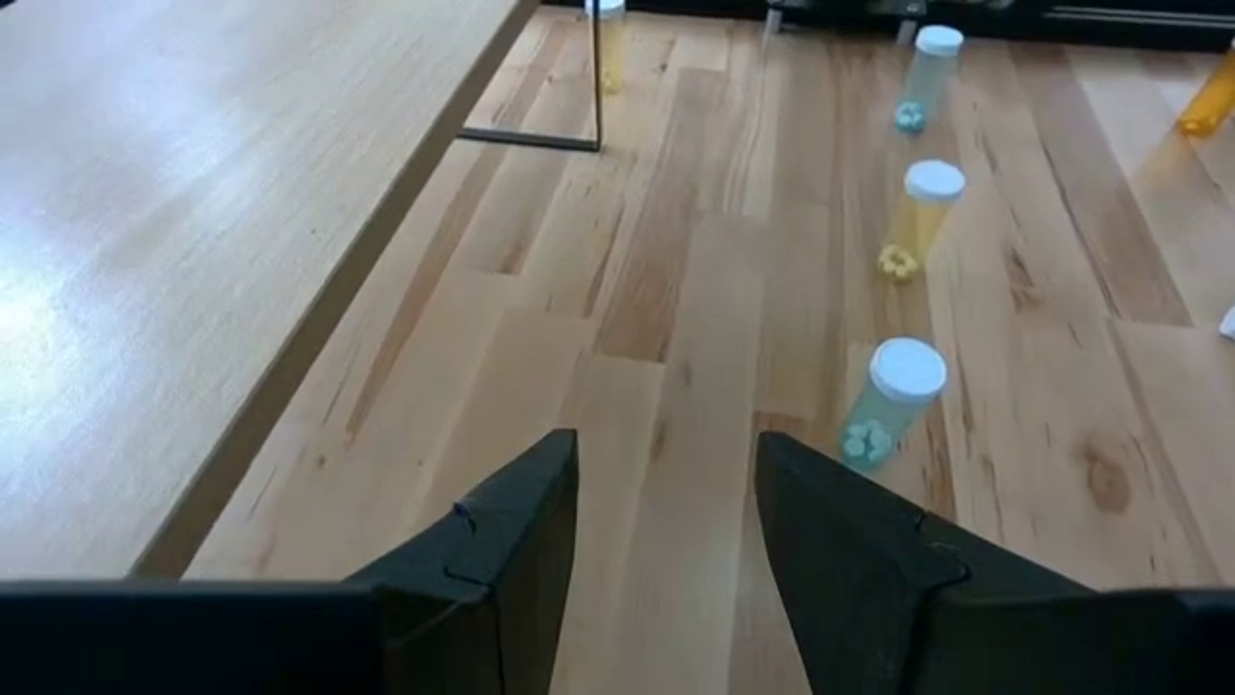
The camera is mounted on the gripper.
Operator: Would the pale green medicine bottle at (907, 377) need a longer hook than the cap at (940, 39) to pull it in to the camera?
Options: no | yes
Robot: no
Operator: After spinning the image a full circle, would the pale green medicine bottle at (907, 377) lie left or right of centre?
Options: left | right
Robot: right
